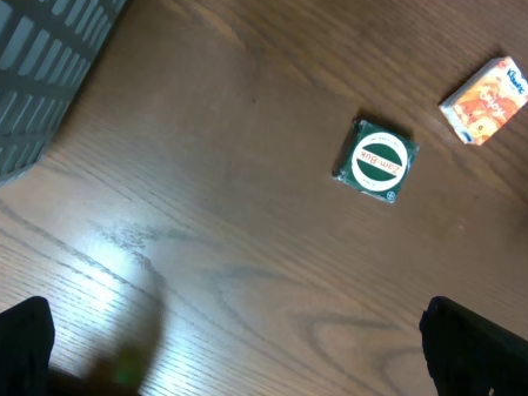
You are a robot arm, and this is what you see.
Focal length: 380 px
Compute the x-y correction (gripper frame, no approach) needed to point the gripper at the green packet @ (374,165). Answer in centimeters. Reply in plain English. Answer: The in-plane displacement from the gripper axis to the green packet @ (374,165) amounts to 13.3 cm right and 7.0 cm down.
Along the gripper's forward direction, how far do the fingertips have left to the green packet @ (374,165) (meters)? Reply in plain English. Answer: The forward offset of the green packet @ (374,165) from the gripper's fingertips along the gripper's axis is 0.264 m.
